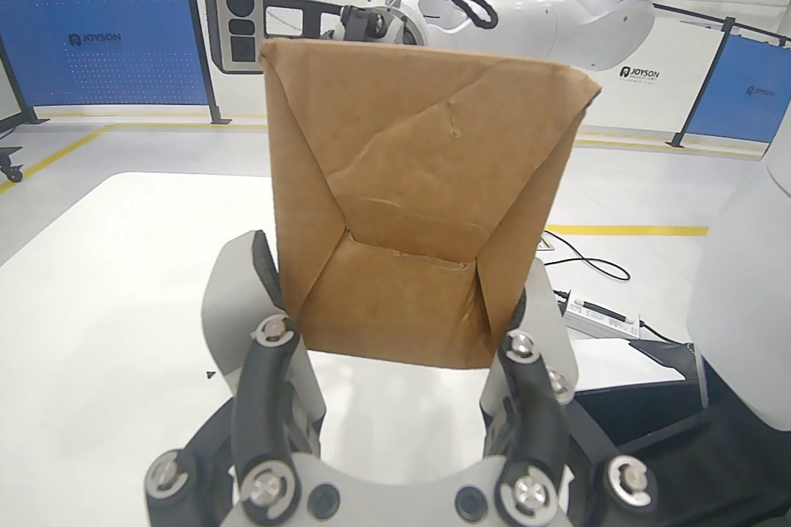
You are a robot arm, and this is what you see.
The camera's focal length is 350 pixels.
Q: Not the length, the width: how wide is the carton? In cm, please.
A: About 7.4 cm
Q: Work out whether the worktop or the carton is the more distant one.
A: The worktop
